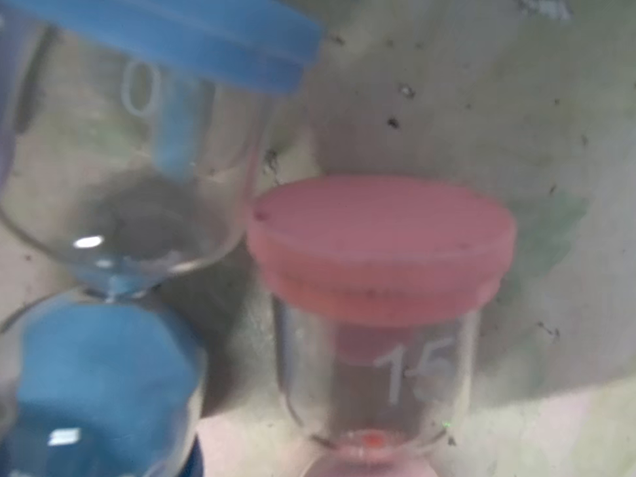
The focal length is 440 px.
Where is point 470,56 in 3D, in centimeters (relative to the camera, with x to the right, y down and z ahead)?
(3.0, -3.3, 8.4)

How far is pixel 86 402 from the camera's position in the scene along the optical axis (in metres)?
0.084

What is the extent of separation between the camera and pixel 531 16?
3.15 inches

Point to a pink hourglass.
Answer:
[376, 371]

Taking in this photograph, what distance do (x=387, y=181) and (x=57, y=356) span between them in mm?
69

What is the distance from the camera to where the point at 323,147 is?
0.093 metres

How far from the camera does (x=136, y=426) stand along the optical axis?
85 mm

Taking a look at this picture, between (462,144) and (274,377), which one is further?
(274,377)

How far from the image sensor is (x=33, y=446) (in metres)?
0.081

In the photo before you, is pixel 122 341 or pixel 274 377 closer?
pixel 122 341

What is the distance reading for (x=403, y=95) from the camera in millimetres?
88

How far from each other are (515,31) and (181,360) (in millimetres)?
88

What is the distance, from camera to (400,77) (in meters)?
0.087

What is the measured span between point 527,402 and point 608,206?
0.051 m

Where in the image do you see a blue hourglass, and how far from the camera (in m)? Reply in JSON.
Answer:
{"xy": [91, 397], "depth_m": 0.085}

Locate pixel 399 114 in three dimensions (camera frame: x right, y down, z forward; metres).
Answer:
(0.017, -0.023, 0.089)

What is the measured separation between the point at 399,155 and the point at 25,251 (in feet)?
0.284

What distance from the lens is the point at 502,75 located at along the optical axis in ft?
0.276

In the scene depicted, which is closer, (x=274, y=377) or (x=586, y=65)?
(x=586, y=65)
